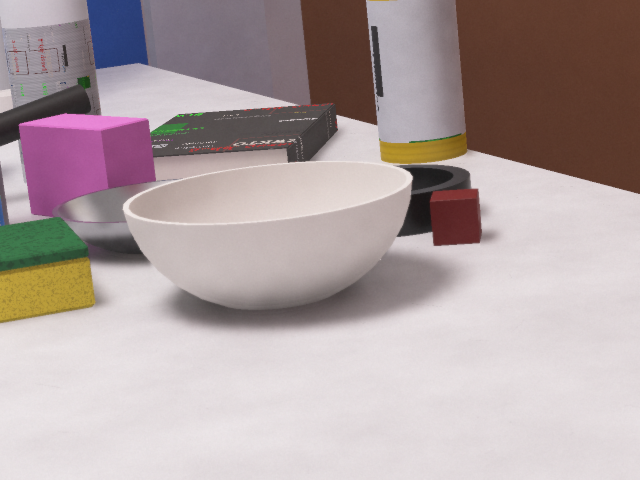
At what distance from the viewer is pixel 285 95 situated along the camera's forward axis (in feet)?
14.828

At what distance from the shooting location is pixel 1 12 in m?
1.215

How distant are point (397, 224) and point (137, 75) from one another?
107.8 cm

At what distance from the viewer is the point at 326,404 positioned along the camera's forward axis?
67.1cm

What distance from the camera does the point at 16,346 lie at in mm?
803

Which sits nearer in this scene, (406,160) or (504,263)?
(504,263)

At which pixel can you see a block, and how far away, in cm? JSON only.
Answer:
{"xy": [455, 217], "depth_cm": 91.3}

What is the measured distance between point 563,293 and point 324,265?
0.117m

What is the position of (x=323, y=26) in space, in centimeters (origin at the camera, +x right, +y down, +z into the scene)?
(0.4, -26.1, 200.6)

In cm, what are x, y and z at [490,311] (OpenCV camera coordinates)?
(8.1, 3.4, 78.0)

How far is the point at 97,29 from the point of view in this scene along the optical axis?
194.8 cm

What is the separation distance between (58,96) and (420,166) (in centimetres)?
29.7

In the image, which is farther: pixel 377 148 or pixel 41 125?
pixel 377 148

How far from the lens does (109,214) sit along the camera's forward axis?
1.030 meters

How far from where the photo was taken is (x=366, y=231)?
2.603ft

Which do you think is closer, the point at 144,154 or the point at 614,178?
the point at 144,154

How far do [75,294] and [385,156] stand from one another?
0.380 m

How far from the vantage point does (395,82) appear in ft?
3.794
